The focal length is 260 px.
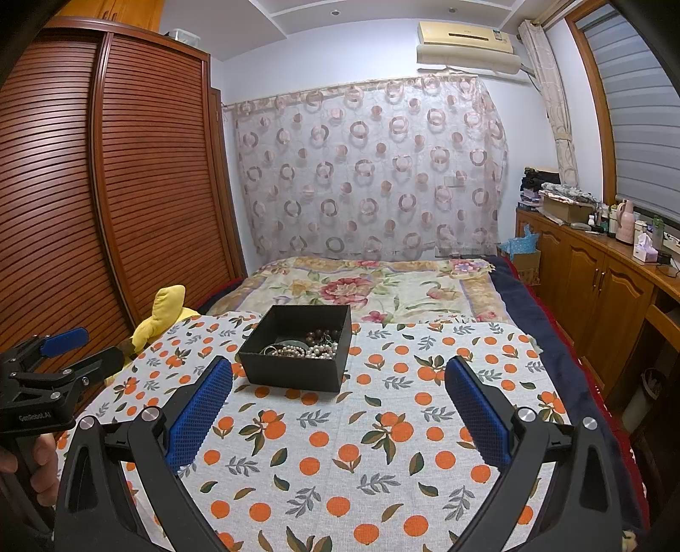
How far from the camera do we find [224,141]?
1.917 meters

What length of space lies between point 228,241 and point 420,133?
1634 millimetres

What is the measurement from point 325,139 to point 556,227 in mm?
1867

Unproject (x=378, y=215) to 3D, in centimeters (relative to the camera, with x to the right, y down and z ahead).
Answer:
(32.8, -58.7, 210.3)

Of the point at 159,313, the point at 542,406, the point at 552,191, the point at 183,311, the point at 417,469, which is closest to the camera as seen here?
the point at 417,469

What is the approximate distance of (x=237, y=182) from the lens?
216.1cm

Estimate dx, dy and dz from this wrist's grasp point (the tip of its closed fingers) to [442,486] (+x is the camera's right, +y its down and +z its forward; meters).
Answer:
(0.094, 0.147, 0.045)

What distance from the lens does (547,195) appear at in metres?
1.273

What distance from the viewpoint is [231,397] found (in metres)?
0.309

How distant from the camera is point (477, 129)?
5.244 ft

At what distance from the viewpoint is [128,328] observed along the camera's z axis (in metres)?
0.749

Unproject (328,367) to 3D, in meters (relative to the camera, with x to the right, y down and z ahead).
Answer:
(-0.012, 0.093, 0.291)

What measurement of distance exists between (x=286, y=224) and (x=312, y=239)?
276mm

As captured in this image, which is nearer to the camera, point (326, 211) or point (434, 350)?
point (434, 350)

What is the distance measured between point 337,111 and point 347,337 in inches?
81.71

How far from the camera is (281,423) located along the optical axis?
270 mm

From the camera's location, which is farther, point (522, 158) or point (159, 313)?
point (522, 158)

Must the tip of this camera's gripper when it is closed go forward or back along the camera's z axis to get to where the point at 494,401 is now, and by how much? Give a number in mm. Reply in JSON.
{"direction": "back", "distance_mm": 57}

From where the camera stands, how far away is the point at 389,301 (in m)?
1.106

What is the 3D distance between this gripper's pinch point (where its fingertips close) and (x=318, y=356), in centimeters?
23.3

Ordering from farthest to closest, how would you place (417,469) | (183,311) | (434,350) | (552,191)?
(552,191) → (183,311) → (434,350) → (417,469)

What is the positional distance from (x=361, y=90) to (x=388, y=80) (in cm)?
24.0

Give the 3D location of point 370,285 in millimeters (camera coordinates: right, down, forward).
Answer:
(155, -6, 1272)

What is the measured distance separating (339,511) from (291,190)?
2264mm

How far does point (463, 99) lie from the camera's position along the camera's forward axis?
1522 mm

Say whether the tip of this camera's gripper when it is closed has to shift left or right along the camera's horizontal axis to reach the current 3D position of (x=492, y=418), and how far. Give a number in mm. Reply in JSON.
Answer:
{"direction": "right", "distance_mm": 49}

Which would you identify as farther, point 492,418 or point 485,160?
point 485,160
